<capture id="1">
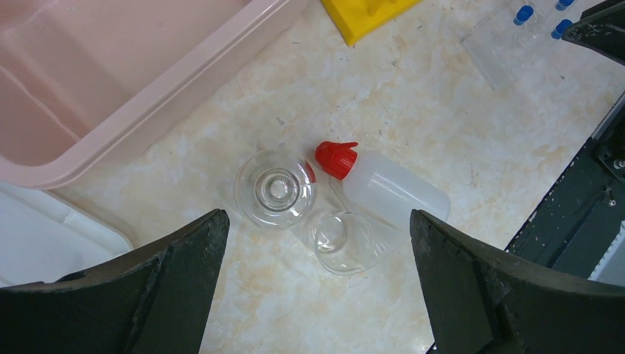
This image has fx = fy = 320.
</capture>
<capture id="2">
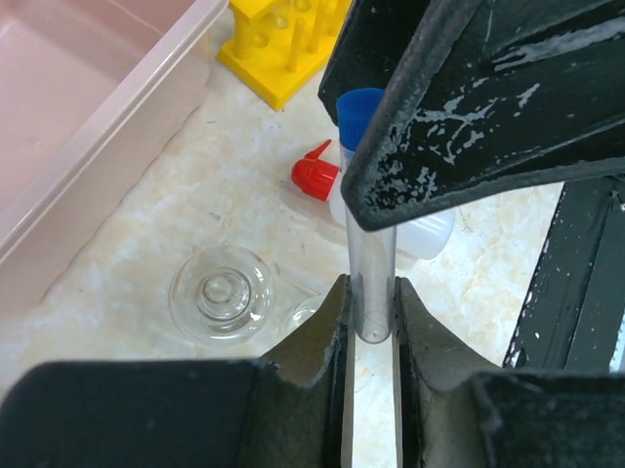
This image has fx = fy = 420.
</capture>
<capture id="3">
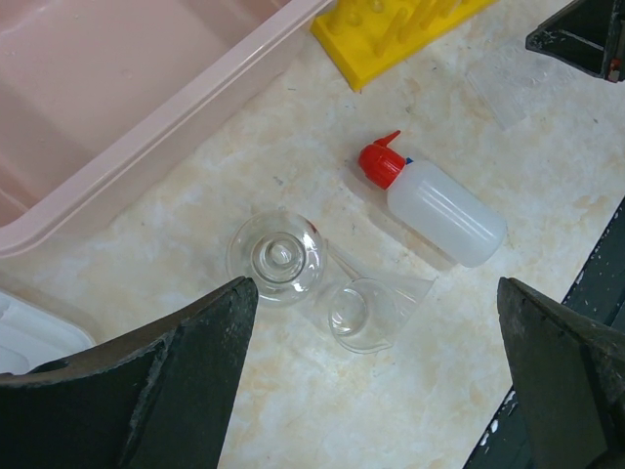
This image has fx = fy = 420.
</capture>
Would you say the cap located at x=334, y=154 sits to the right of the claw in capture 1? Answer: Yes
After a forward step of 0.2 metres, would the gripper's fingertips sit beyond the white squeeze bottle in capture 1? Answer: Yes
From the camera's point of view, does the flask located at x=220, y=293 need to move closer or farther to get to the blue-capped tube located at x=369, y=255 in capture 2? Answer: Closer
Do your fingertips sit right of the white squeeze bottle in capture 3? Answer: No
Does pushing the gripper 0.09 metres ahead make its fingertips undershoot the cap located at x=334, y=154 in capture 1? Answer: Yes
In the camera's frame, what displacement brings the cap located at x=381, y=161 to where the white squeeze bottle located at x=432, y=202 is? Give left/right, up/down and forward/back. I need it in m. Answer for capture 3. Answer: Right 0.046 metres; down 0.036 metres; forward 0.002 metres
